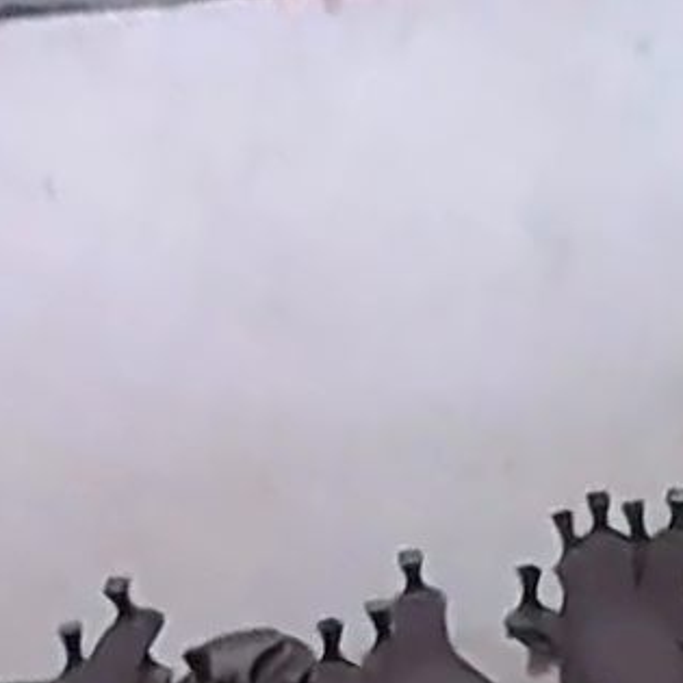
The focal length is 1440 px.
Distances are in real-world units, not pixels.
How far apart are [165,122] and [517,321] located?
537mm

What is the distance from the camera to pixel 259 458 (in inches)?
78.27

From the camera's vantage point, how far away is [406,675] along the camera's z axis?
109.7 cm

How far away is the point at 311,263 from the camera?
195.1cm

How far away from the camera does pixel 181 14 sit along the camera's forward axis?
6.060 ft

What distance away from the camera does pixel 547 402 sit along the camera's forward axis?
2003 millimetres

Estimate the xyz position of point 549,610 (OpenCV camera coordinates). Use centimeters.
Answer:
(17.3, 22.4, 117.9)

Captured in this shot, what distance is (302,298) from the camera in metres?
1.961

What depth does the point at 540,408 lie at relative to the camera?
6.572ft

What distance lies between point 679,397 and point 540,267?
0.266m

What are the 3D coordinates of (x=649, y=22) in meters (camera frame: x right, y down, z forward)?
(0.406, -0.419, 1.902)

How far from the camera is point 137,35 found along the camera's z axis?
6.090ft

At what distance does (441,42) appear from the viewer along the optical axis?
1.903 metres

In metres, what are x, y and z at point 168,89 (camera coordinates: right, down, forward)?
(-0.214, -0.313, 1.868)

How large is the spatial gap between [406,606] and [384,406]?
0.864 m

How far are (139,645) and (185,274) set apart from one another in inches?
32.11

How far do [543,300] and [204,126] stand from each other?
1.684ft

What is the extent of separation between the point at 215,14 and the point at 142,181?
0.230 metres
